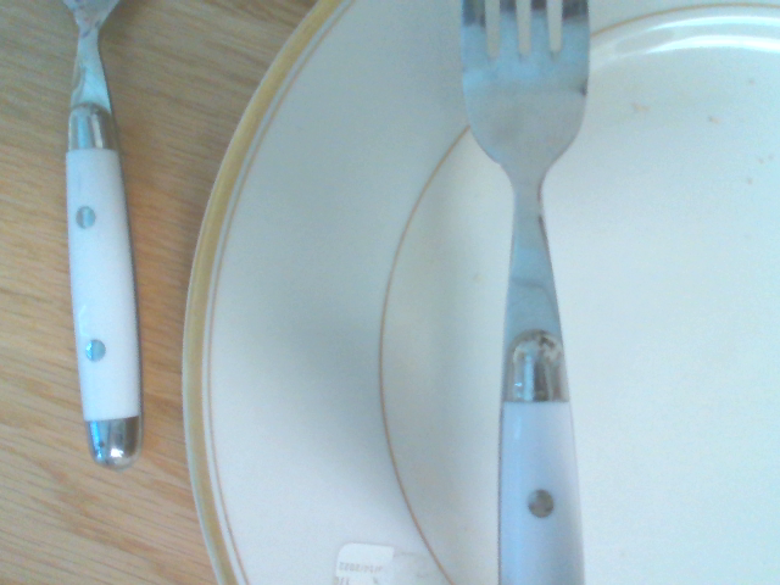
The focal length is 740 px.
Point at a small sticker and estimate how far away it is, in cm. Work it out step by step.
Position in the image: (366, 564)
Opposite edges: (336, 564), (390, 564)
Span in pixels = 390 - 336 = 54 px
Real span ~ 1.4 cm
Distance from the camera = focal length * real span / span in pixels = 740 * 1.4 / 54 = 19.2 cm
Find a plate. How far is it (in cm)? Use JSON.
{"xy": [293, 305], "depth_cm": 17.8}
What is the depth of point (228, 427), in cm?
17.8
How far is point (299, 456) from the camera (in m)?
0.18
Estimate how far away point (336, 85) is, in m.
0.17
